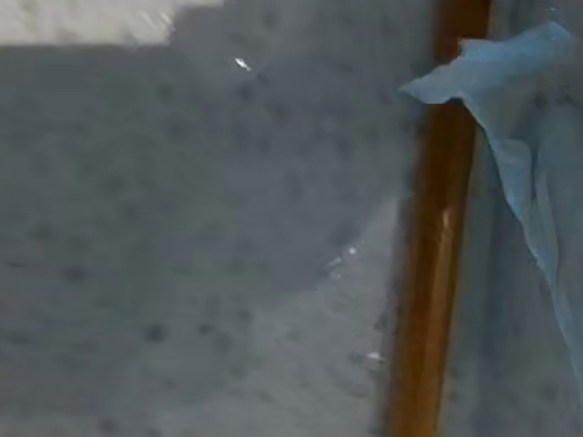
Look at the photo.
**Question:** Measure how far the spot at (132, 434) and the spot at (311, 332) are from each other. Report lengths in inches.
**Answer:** 1.3

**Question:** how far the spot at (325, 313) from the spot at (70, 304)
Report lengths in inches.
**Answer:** 1.6

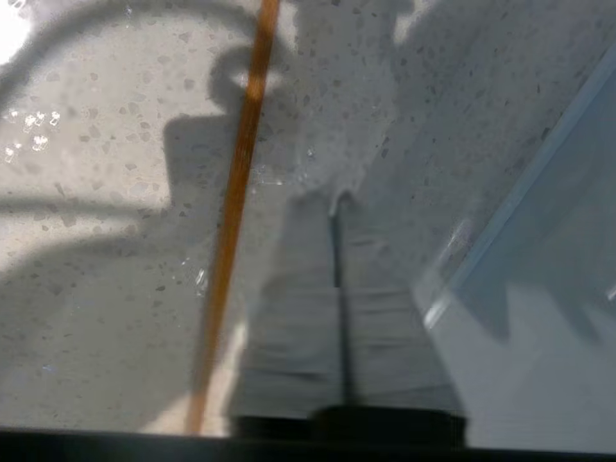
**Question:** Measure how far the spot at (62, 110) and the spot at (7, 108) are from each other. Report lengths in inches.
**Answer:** 0.6

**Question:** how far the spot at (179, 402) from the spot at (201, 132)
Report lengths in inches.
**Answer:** 5.0

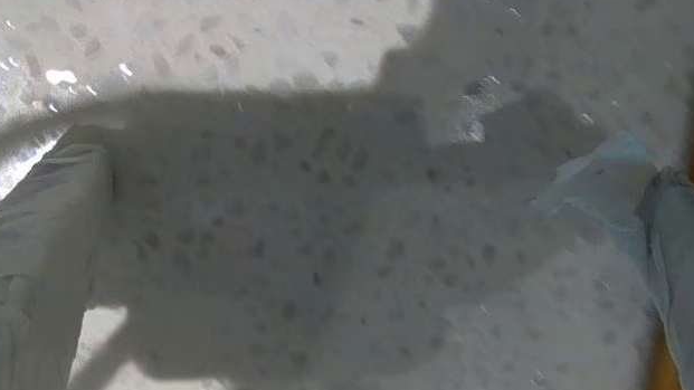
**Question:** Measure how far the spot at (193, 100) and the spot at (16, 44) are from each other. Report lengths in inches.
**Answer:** 1.4

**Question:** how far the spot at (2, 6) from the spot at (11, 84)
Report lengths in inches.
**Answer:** 0.6

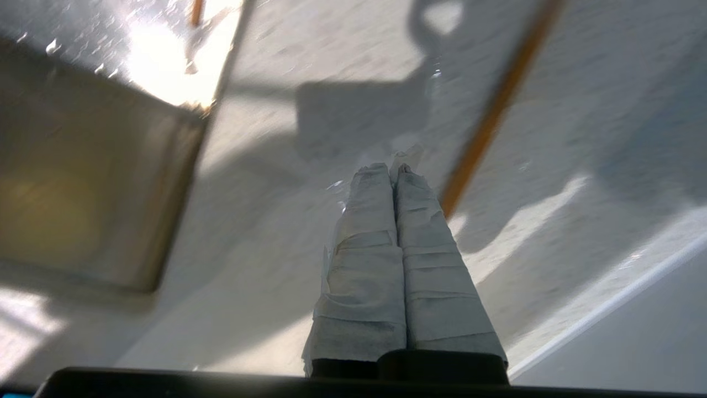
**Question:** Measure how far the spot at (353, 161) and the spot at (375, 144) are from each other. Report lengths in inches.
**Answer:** 0.5

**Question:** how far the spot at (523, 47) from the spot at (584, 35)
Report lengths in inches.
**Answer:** 0.9

